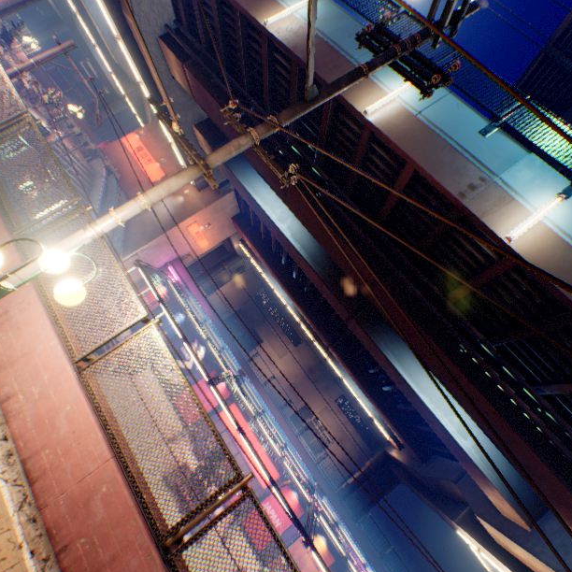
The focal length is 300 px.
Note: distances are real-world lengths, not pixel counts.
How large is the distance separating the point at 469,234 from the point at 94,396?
4706 millimetres

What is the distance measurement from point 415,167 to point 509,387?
23.9 feet

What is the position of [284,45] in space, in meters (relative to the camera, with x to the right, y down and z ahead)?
(-0.04, -7.74, 9.54)

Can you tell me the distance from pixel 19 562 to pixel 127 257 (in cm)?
2569

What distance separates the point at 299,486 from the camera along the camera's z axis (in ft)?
47.7

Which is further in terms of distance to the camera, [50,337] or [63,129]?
[63,129]

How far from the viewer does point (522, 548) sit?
39.3 ft

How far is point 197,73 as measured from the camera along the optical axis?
14149 mm

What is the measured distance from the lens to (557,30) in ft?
49.8

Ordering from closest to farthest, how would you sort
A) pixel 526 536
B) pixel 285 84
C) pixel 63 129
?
pixel 285 84 < pixel 526 536 < pixel 63 129

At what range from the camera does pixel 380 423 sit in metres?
29.0

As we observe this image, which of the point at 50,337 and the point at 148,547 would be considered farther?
the point at 50,337

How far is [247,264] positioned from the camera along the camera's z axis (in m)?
57.6

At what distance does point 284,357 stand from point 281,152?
38.6 meters

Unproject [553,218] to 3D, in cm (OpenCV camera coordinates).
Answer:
(647, -164, 720)

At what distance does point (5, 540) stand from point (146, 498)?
1363 millimetres

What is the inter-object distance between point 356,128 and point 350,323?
34.0 ft

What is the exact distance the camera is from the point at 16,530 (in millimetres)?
3335

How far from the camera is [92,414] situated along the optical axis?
3.99 meters

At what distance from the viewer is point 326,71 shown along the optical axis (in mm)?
9102

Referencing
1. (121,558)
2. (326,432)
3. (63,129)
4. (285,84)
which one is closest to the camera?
(121,558)

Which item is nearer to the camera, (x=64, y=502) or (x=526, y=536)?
(x=64, y=502)

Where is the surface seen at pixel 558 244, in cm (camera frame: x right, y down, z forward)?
(641, -98, 702)
